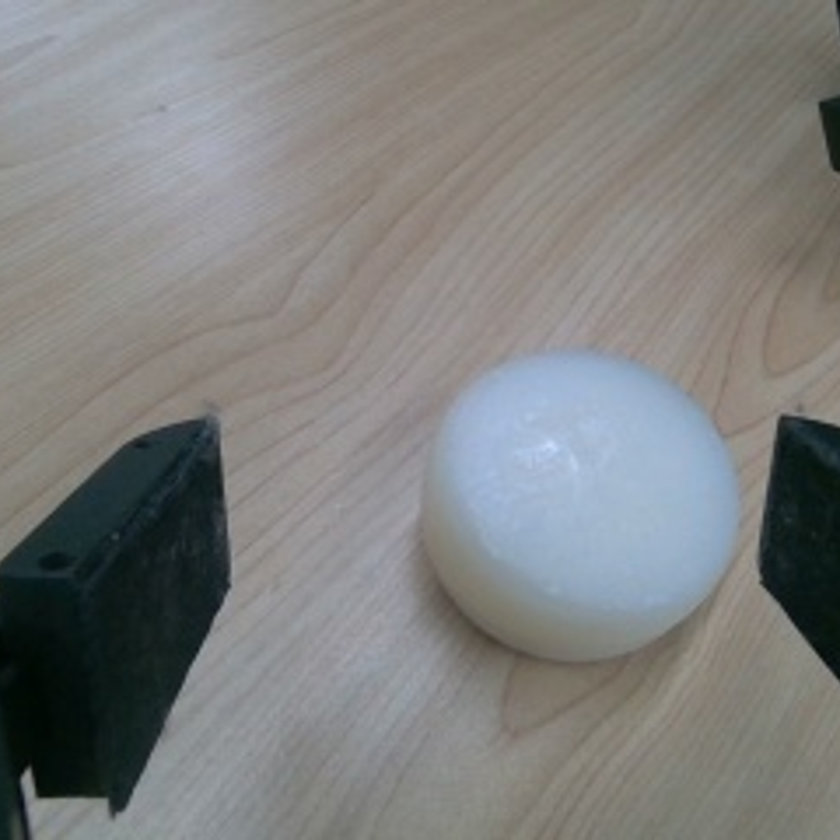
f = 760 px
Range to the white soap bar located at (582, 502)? The white soap bar located at (582, 502) appears at a camera distance of 14.8 centimeters.
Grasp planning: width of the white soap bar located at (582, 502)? The span of the white soap bar located at (582, 502) from edge to edge is 6.3 centimeters.
